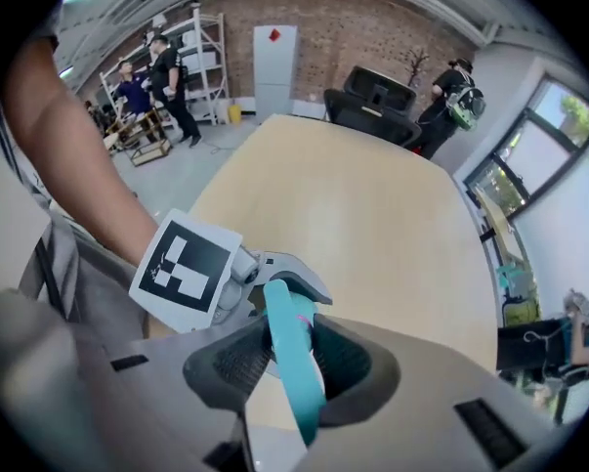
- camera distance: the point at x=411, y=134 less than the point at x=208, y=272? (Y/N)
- N
